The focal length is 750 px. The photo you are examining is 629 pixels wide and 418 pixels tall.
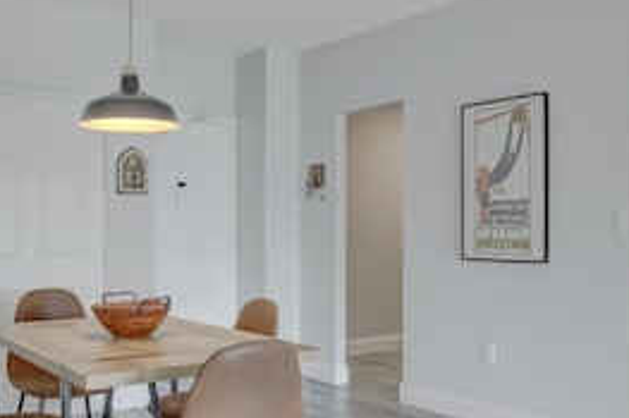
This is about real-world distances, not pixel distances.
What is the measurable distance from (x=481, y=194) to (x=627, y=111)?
40.3 inches

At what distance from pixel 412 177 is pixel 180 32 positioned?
1.96 metres

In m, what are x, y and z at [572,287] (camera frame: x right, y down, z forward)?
(1.38, 0.42, 3.90)

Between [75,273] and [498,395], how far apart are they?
2746 mm

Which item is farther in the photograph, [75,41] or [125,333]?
[75,41]

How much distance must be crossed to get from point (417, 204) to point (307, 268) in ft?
4.26

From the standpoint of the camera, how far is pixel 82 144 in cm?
493

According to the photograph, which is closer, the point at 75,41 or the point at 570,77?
the point at 570,77

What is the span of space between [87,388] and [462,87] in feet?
10.4

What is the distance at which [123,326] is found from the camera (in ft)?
9.17

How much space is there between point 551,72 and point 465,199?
0.92m

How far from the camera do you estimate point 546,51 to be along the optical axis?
4094 millimetres

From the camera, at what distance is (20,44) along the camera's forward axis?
4.77 meters

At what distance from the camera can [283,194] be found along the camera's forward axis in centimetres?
591

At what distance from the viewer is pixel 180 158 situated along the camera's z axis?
5808mm

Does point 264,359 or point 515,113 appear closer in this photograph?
point 264,359

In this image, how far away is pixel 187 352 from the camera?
98.7 inches

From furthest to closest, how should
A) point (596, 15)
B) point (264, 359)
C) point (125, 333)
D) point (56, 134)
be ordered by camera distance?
1. point (56, 134)
2. point (596, 15)
3. point (125, 333)
4. point (264, 359)

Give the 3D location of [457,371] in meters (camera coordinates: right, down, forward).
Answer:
(0.90, 1.01, 4.59)

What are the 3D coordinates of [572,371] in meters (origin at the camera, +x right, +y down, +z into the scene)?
(1.38, 0.86, 3.88)

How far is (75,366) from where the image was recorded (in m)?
2.25

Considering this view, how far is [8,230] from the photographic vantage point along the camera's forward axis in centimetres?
466

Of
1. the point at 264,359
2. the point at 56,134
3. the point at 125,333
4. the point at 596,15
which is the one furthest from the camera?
the point at 56,134
